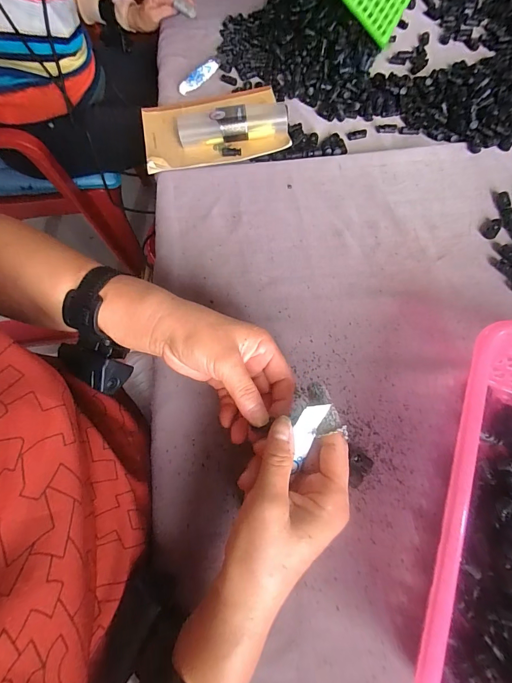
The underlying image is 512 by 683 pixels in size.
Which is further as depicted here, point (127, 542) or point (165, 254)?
point (165, 254)

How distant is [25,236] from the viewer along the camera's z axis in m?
0.29

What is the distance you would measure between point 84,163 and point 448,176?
688 mm

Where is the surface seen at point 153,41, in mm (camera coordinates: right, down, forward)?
(-227, -665, 711)

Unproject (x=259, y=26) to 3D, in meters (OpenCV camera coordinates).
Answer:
(0.007, -0.584, 0.591)

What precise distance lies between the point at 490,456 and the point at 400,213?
29.3 cm

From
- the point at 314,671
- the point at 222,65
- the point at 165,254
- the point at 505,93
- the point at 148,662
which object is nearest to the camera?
the point at 148,662

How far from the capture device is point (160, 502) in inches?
12.13

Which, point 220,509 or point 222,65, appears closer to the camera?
point 220,509

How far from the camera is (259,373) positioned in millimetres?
303

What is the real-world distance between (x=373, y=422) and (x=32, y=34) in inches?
30.65

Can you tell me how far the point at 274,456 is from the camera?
0.770 feet

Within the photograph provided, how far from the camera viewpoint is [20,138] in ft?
1.84

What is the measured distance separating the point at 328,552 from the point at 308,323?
0.696ft

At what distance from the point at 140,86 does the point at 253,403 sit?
942 millimetres

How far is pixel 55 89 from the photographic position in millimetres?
590

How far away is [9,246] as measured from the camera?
0.28 meters

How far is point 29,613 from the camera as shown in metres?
0.17

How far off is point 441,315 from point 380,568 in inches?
9.93

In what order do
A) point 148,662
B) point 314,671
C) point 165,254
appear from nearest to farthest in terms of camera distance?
point 148,662 < point 314,671 < point 165,254

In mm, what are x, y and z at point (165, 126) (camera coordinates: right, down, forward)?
(-140, -334, 504)

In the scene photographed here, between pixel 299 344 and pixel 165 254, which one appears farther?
pixel 165 254

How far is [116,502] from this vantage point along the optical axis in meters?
0.28
